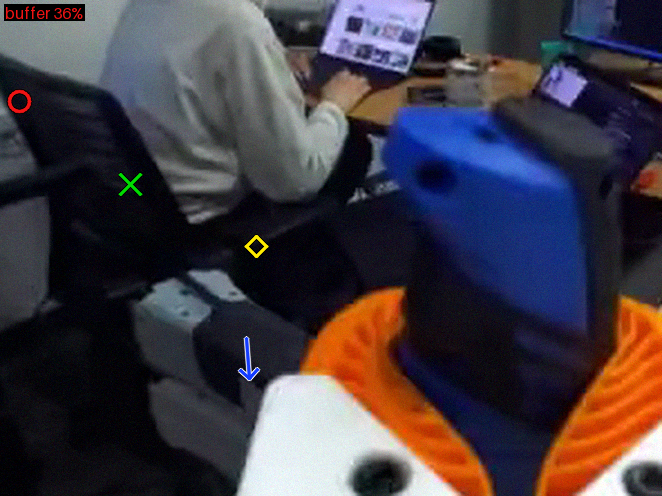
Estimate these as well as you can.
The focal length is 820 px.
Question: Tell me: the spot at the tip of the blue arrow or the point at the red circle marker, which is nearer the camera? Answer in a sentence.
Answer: The spot at the tip of the blue arrow sits closer.

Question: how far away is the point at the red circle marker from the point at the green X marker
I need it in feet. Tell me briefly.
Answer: approx 1.0 feet

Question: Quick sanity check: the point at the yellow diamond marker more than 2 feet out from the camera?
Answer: Yes.

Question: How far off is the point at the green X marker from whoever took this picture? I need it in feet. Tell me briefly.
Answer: 5.0 feet.

